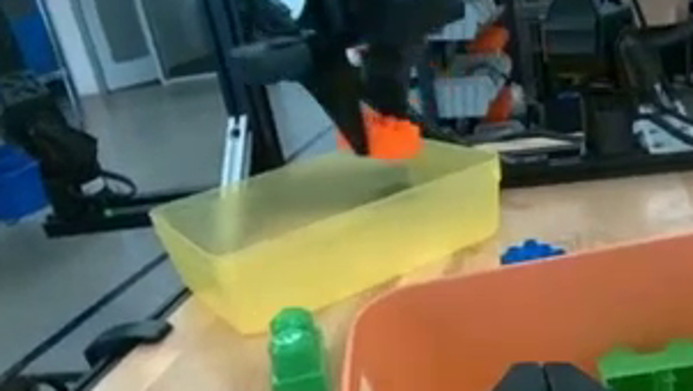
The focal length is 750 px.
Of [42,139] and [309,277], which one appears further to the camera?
[42,139]

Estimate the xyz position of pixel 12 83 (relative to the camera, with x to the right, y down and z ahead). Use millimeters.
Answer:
(-336, -111, 835)

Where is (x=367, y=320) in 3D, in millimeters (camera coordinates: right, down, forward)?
(10, 58, 342)

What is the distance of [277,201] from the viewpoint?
704 millimetres

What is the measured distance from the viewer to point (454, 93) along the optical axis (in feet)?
9.709

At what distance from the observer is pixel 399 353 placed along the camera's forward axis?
1.160ft

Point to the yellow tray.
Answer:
(332, 212)

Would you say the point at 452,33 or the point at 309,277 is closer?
the point at 309,277

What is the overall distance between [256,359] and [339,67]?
20.6 cm

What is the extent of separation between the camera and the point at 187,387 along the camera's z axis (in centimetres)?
48.9

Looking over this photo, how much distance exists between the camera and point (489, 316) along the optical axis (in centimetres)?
36.2

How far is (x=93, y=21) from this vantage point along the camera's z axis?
15.770ft

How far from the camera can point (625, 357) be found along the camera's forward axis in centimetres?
34.9

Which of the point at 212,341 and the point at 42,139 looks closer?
the point at 212,341

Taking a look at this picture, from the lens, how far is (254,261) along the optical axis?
52.7 centimetres

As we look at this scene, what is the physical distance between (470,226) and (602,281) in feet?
0.803

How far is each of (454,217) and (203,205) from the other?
0.227m

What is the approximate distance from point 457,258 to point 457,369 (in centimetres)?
23.2
